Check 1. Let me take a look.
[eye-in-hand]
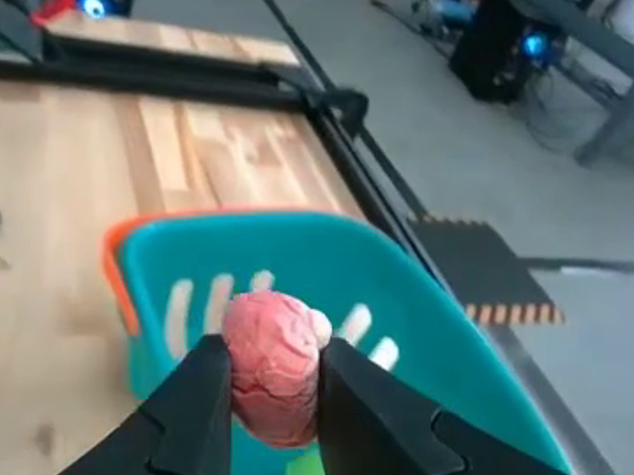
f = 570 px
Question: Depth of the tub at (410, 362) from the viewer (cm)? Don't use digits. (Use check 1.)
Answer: thirty-two centimetres

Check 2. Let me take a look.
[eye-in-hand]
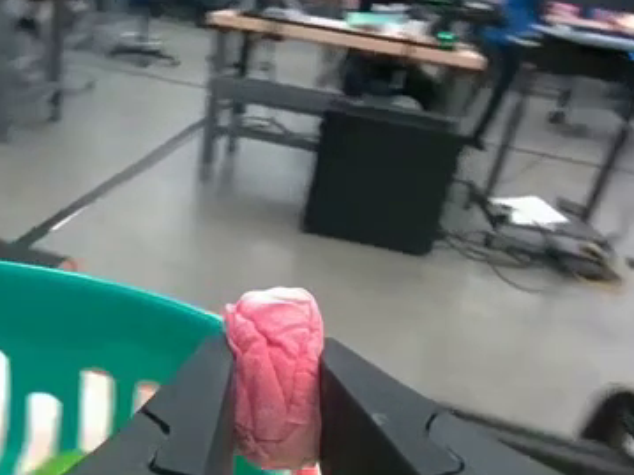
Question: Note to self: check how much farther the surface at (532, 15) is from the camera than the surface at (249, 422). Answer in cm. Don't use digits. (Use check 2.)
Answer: two hundred fifty-eight centimetres

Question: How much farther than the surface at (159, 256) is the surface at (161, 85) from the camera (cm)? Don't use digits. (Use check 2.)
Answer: two hundred forty-two centimetres

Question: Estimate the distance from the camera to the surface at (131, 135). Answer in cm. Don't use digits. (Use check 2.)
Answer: three hundred forty-seven centimetres

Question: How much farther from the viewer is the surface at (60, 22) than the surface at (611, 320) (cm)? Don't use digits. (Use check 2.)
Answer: eighty-one centimetres

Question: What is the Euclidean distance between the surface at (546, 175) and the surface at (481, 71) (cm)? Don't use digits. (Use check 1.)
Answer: eighty-two centimetres

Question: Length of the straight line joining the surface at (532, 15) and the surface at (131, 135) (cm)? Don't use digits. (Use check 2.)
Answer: two hundred twenty-three centimetres

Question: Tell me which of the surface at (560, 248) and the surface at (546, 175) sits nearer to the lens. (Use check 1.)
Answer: the surface at (560, 248)

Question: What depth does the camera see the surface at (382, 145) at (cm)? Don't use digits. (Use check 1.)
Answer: two hundred sixty-four centimetres

